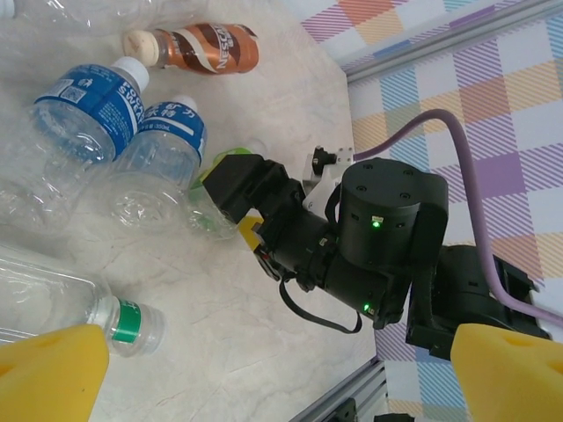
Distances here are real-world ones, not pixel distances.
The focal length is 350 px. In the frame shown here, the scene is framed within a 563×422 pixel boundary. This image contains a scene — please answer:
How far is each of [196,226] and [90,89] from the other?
18.0 centimetres

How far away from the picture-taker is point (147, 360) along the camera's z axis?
307mm

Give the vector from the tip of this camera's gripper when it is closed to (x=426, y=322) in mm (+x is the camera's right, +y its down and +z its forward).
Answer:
(101, 40, 141)

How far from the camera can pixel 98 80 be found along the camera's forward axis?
0.24 m

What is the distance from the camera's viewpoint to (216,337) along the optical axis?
15.04 inches

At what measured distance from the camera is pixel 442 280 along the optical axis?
0.25m

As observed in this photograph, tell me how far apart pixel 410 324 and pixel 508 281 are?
0.279ft

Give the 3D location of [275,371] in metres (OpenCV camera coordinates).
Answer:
(-0.001, 0.214, 0.462)

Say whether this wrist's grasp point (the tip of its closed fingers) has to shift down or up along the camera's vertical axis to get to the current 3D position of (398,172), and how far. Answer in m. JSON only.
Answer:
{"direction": "up", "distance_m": 0.062}

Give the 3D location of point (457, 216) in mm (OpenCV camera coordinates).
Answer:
(407, 10, 770)

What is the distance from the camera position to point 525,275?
0.873 ft

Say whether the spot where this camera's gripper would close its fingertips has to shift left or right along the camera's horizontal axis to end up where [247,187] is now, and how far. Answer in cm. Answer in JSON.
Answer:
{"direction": "left", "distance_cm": 2.5}

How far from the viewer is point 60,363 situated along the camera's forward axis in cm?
7.5

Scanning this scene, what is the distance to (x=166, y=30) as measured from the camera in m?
0.34

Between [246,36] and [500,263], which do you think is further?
[246,36]

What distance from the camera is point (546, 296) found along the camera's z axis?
2.197 feet

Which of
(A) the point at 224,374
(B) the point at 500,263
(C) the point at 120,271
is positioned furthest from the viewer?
(A) the point at 224,374

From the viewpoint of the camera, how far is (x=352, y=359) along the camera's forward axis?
0.67 meters

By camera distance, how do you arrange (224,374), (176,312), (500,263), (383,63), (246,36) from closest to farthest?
(500,263)
(176,312)
(224,374)
(246,36)
(383,63)

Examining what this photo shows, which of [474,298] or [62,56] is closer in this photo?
[474,298]

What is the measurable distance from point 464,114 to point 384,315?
69.7cm

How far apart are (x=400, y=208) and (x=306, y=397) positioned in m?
0.42

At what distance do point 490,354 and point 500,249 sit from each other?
2.522ft

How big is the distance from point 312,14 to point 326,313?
0.59 metres

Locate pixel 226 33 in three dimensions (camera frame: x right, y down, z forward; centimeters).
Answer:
(-5.6, -19.9, 38.3)

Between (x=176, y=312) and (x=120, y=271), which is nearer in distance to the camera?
(x=120, y=271)

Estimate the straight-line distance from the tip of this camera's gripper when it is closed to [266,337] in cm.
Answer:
38.7
